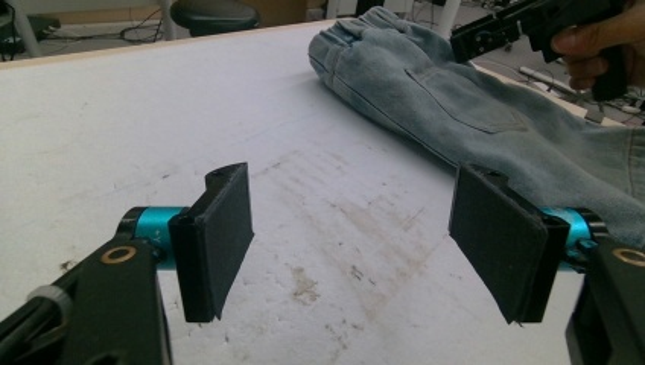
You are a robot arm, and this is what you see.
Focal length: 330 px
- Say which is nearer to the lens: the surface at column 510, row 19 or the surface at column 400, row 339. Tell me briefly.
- The closer one is the surface at column 400, row 339.
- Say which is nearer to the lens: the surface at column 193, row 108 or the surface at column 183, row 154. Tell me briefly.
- The closer one is the surface at column 183, row 154.
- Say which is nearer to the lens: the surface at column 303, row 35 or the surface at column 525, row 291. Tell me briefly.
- The closer one is the surface at column 525, row 291.
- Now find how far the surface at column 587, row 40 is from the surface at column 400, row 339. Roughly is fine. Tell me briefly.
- That's roughly 0.26 m.
